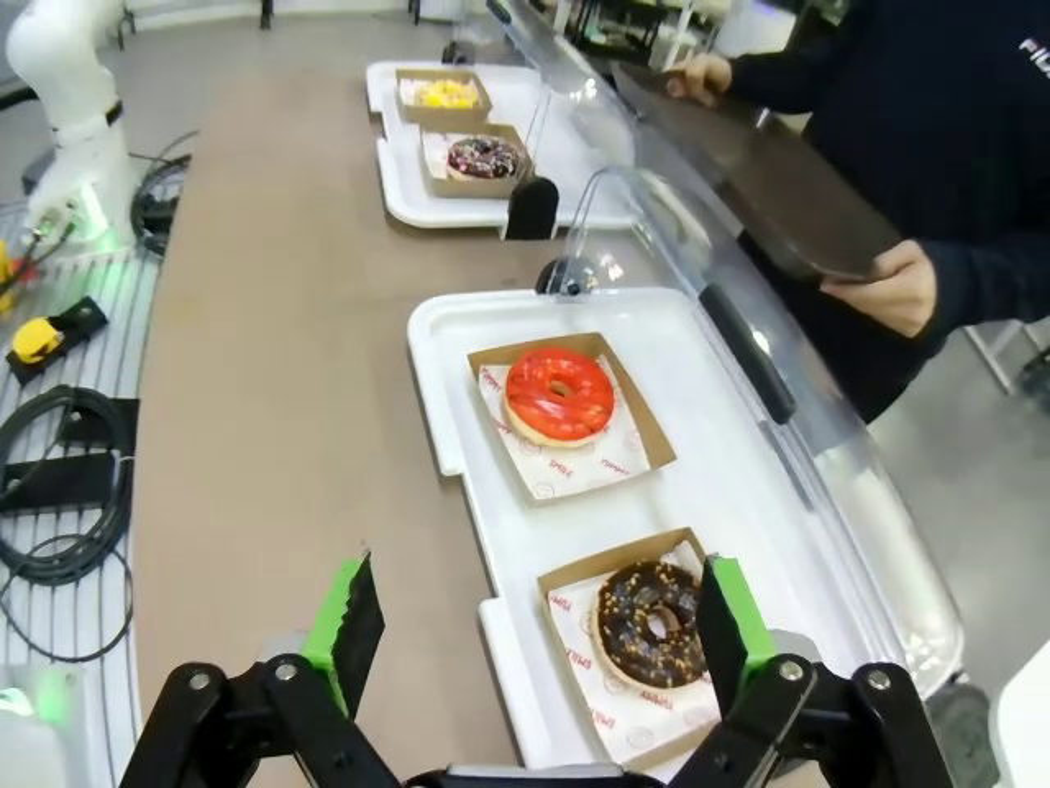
> From this photo, how wide is the red-glazed donut near (560,393)? Round it.
9 centimetres.
> distance camera the red-glazed donut near (560,393)
Round it.
50 centimetres.
> the depth at the chocolate donut near (647,590)? Round it.
39 centimetres.
